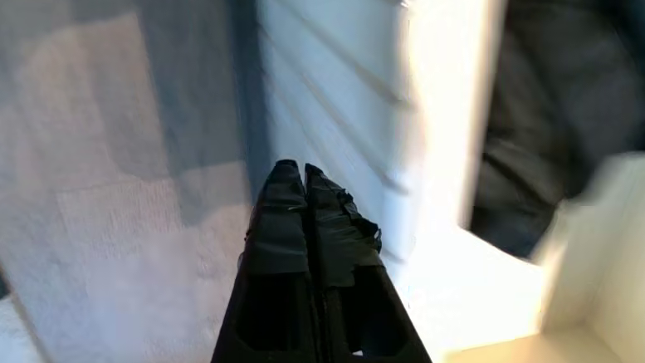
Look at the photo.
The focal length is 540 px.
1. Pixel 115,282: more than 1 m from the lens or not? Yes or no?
no
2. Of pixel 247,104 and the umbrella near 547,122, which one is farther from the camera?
The farther one is pixel 247,104.
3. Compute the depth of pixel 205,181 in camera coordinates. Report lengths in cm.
58.3 cm, roughly.
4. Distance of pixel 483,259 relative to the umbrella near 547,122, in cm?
Close to 18.1 cm.
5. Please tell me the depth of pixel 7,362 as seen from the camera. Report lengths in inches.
Roughly 24.2 in from the viewpoint.
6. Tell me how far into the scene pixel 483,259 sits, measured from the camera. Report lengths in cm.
33.9 cm or so.
